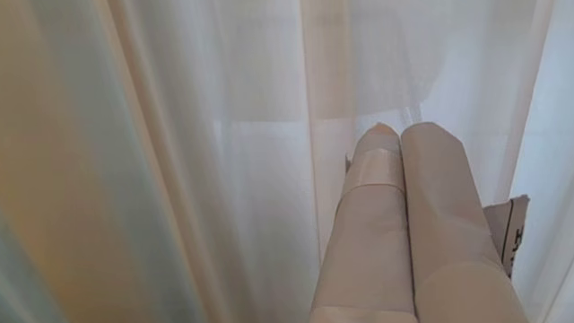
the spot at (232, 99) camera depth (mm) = 740
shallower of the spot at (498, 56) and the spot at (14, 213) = spot at (498, 56)
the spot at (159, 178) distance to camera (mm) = 734
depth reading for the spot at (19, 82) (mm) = 642
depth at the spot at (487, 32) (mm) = 607
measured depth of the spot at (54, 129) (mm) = 691
